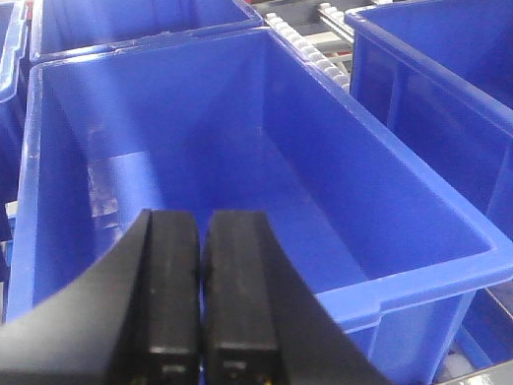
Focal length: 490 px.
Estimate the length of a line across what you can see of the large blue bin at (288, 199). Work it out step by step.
Physical size ≈ 41.1 cm
Edge pixels: (24, 155), (503, 236)
Size in pixels = sqrt((503 - 24)^2 + (236 - 155)^2) = 486 px
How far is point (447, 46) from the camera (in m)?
0.797
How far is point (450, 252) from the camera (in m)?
0.391
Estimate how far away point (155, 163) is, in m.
0.731
